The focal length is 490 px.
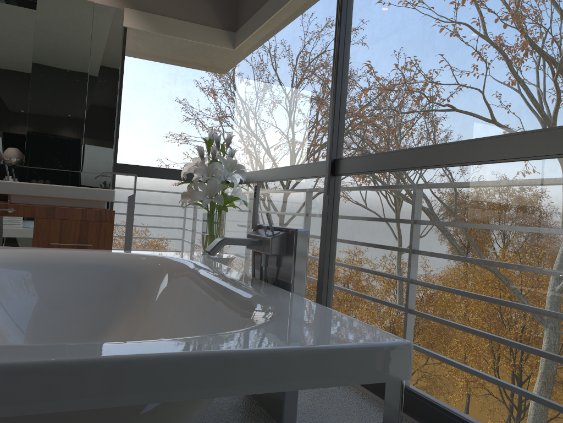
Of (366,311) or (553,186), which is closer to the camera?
(553,186)

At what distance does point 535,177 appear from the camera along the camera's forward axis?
2.69m

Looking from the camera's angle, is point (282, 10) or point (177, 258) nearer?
point (177, 258)

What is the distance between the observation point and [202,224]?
3.04 m

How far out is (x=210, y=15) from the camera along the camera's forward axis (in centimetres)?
421

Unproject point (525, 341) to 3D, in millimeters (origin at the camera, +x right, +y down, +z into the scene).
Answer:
(16934, 9369, 33859)

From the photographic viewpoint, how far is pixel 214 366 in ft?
2.92

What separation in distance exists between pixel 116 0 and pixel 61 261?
244cm

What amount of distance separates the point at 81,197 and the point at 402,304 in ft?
91.9

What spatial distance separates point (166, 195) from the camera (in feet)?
21.4

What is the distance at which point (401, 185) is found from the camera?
4926 millimetres

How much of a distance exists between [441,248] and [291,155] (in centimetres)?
1825

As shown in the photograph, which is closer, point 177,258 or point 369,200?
point 177,258

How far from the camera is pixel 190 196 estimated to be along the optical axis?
9.89ft

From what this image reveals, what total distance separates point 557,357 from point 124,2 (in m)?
4.36

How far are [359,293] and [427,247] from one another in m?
1.87

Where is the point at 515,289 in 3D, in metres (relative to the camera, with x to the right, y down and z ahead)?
(5.83, 2.06, 12.13)

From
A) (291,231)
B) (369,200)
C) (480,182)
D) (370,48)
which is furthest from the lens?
(480,182)

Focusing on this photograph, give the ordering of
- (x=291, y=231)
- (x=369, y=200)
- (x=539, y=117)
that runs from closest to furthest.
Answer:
1. (x=291, y=231)
2. (x=369, y=200)
3. (x=539, y=117)

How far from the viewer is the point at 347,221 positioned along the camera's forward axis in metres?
3.86

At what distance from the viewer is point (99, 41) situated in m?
3.84

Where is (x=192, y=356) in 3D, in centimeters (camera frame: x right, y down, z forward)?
(-16, 27, 87)

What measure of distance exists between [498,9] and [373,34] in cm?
107
